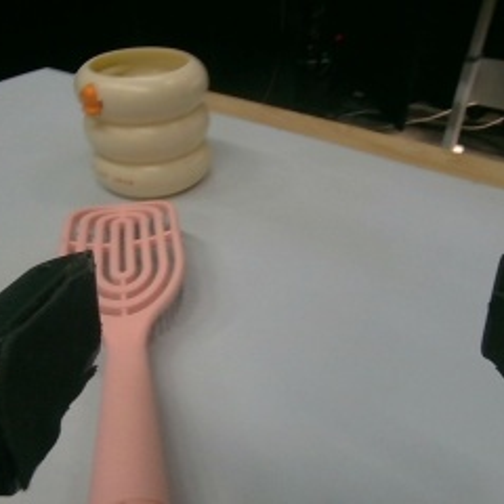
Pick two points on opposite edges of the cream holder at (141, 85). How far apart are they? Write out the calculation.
Real size ≈ 9.6 cm
Opposite edges: (84, 125), (208, 119)
Size in the image = √((208 − 84)² + (125 − 119)²) = 124 px
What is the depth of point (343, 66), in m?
1.98
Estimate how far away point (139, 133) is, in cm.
34.0
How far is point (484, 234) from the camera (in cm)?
33.8
